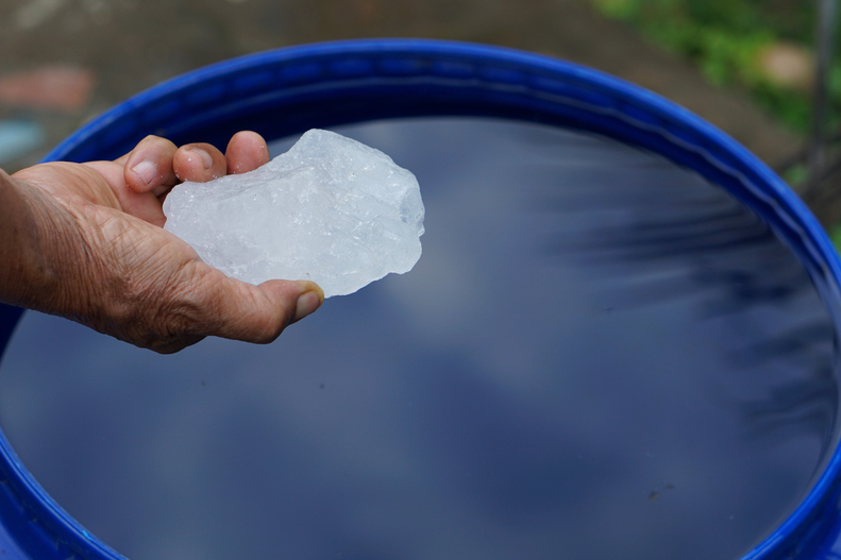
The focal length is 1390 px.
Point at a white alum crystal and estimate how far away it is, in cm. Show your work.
Pixel: (306, 216)
Endpoints: (166, 222), (423, 211)
Apparent span = √((423 - 166)² + (222 - 211)²) = 257 px
Actual span ≈ 12.0 cm
Depth = focal length · actual span / apparent span = 1390 · 12.0 / 257 = 64.9 cm
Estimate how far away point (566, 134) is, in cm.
77.7
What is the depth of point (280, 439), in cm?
61.9
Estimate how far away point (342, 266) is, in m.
0.65
